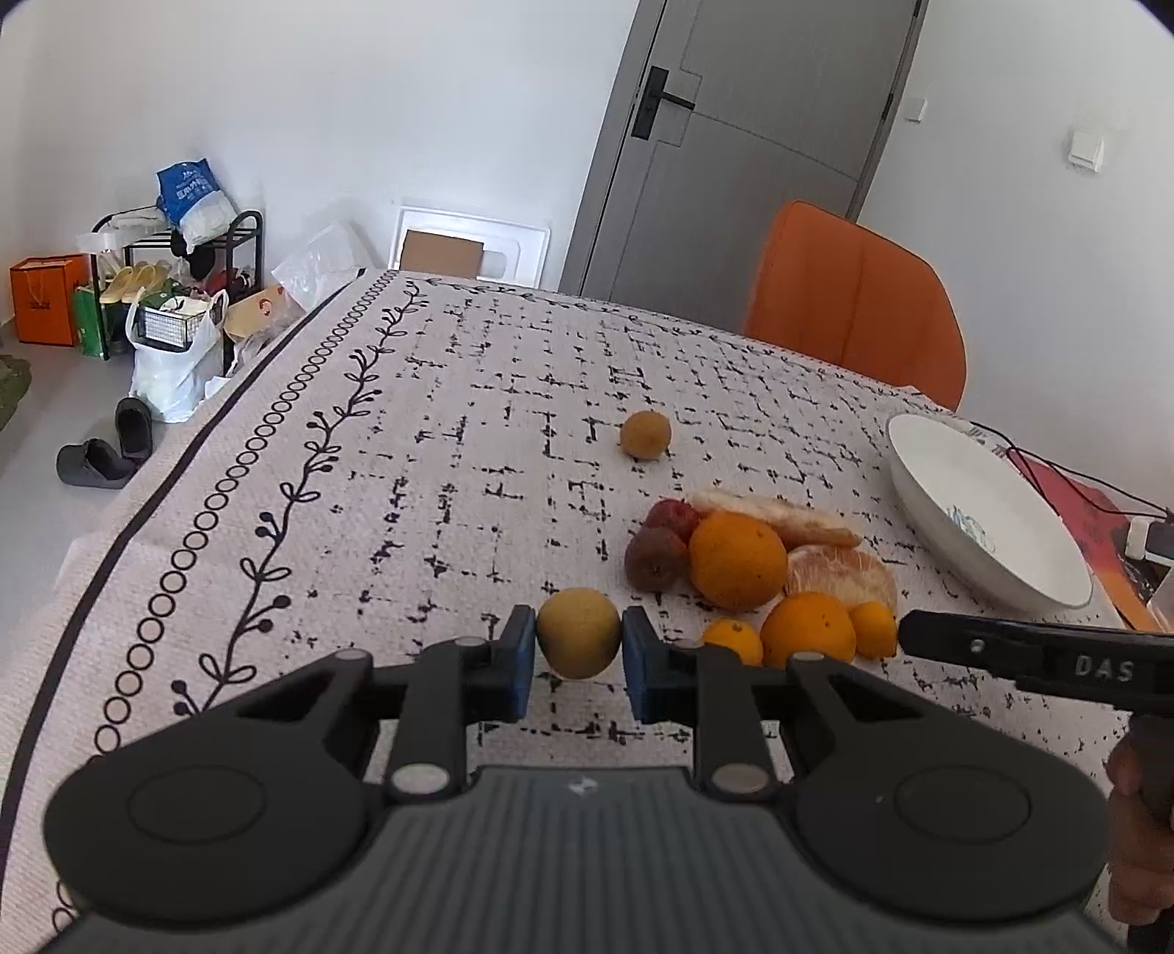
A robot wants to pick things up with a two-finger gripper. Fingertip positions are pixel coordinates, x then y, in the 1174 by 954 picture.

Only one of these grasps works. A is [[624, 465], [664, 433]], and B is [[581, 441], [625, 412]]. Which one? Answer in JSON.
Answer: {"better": "A", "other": "misses"}

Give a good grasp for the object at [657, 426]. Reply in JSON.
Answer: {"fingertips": [[620, 415], [667, 485]]}

